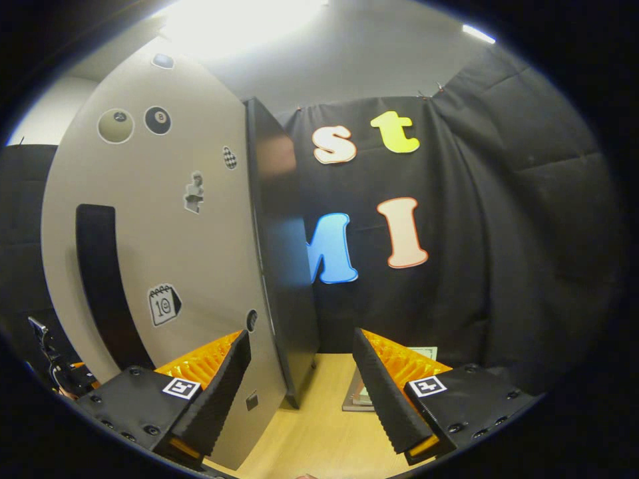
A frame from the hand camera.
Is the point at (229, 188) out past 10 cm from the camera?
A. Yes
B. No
A
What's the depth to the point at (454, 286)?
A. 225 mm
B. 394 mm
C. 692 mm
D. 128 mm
C
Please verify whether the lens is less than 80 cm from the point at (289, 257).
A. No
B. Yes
B
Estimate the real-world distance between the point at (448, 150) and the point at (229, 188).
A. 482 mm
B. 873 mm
B
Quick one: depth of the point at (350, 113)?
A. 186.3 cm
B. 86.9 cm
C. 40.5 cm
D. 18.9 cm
B
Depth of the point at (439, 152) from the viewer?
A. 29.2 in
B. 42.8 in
A
